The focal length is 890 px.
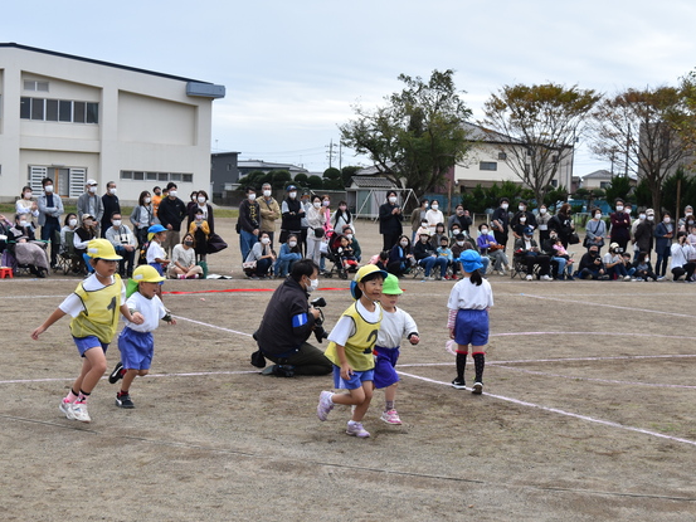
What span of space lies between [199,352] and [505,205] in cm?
1428

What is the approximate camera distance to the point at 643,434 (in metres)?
7.45

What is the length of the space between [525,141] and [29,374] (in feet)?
160

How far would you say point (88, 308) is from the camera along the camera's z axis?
747cm

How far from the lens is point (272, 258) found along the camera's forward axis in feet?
68.7

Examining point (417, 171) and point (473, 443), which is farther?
point (417, 171)

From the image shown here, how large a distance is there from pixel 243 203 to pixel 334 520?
16.0 m

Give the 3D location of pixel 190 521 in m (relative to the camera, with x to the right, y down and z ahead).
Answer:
(-0.90, 1.50, 5.14)

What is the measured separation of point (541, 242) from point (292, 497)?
19.4m

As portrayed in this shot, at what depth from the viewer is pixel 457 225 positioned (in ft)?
77.3

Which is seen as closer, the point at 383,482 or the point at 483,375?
the point at 383,482

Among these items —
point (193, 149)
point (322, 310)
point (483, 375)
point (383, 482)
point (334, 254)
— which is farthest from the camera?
point (193, 149)

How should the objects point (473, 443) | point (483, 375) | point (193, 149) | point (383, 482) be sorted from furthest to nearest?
point (193, 149) > point (483, 375) > point (473, 443) > point (383, 482)

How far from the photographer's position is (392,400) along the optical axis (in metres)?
7.69

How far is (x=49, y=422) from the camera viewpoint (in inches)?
293

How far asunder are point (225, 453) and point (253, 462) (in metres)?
0.31

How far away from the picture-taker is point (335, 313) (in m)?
15.0

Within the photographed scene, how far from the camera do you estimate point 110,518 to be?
516 centimetres

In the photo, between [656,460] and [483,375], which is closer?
[656,460]

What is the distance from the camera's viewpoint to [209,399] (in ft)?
27.8

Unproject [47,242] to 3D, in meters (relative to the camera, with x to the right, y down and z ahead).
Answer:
(-6.84, -0.43, 20.50)

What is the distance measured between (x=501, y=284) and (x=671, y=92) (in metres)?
35.0

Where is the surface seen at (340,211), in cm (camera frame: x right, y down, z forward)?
(-19, -125, 2279)
